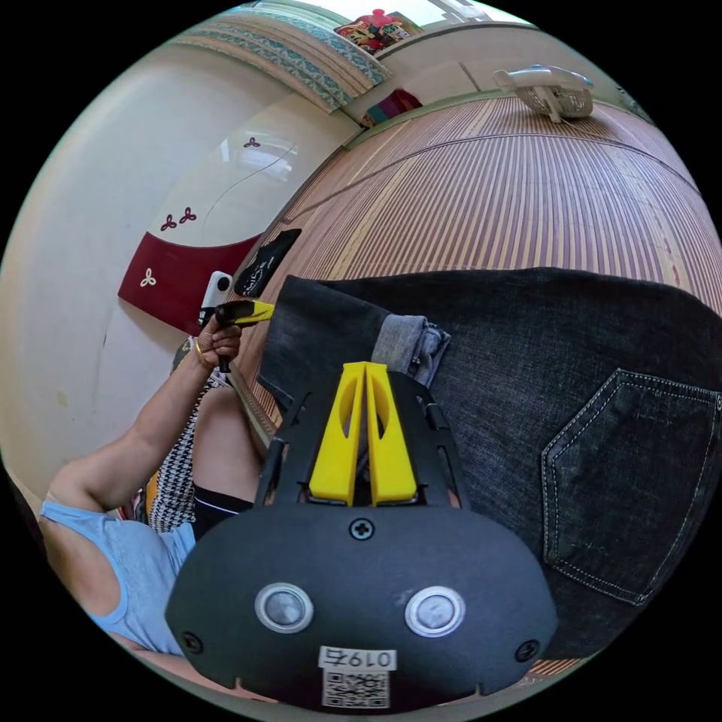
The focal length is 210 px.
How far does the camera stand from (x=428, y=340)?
23.6cm

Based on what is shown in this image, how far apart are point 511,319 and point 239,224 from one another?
5.750 feet

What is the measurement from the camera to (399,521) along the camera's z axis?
0.047 meters

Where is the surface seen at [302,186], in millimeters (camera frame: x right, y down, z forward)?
(-501, -1469, 1302)

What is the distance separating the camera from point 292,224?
1.141 metres

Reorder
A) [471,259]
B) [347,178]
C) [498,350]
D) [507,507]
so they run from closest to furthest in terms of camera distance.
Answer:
[507,507], [498,350], [471,259], [347,178]

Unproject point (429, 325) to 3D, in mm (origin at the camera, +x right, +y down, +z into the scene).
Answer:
(79, -53, 250)

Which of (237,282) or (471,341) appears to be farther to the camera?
(237,282)

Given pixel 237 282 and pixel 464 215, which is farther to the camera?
pixel 237 282

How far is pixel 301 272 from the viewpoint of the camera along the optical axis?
25.50 inches

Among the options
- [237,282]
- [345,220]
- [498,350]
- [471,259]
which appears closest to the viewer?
[498,350]

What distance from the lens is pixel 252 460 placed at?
0.743m

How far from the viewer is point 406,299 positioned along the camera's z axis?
0.298 m

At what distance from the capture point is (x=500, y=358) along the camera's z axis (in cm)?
19.3

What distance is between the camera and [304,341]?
40.6cm

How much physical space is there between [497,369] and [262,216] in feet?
5.899

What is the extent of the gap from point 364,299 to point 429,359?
0.179m

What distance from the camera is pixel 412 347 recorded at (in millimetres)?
235

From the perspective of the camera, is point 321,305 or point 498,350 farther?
point 321,305

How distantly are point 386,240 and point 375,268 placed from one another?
7.7 centimetres

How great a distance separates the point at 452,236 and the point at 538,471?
34.6cm

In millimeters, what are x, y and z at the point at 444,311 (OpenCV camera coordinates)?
(103, -73, 256)

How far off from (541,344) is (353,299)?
272 millimetres
